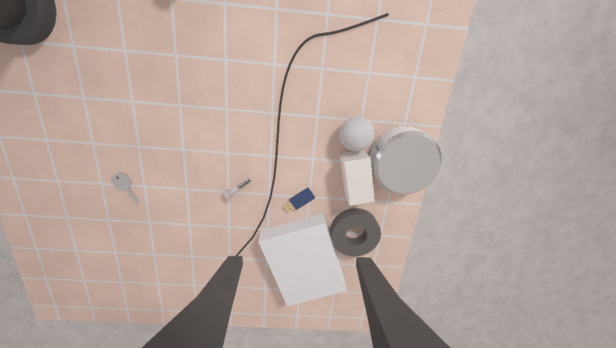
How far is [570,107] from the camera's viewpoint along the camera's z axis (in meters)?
1.14

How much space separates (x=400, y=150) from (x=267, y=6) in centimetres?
22.5

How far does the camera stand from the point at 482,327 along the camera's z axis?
5.185 ft

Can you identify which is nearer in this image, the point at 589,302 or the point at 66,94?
the point at 66,94

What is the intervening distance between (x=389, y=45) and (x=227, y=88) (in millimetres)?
200

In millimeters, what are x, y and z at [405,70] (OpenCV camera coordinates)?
(118, -125, 342)

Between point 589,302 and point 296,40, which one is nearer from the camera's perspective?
point 296,40

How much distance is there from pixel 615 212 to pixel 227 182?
6.042ft

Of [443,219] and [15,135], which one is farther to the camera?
[443,219]

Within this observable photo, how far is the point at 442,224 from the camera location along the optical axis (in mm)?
1321

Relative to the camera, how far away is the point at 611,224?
1356 millimetres

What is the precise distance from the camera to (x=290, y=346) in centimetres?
158.3

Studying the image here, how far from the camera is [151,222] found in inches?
15.89

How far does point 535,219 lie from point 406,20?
4.754 ft

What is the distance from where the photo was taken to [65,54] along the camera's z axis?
0.32m

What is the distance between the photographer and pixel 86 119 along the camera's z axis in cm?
34.8

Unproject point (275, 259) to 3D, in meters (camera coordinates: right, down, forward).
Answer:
(-0.047, 0.122, 0.398)
